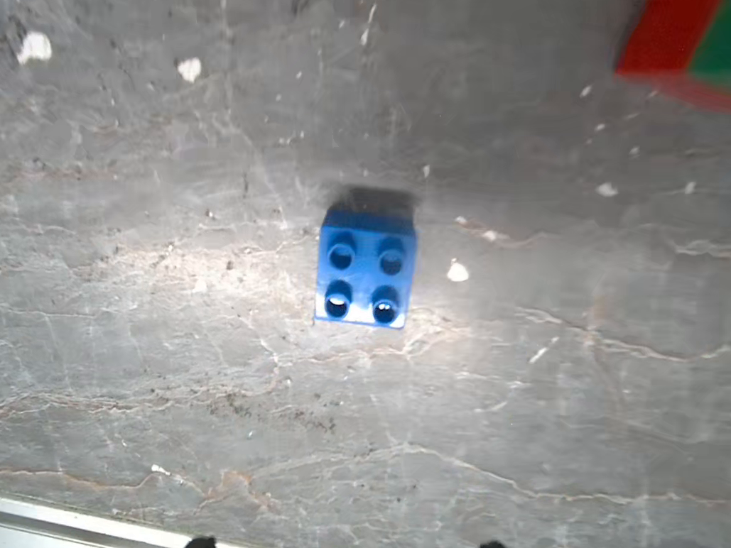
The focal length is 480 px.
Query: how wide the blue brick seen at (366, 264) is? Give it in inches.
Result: 1.2 inches.
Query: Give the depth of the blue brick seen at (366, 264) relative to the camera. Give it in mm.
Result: 156 millimetres.
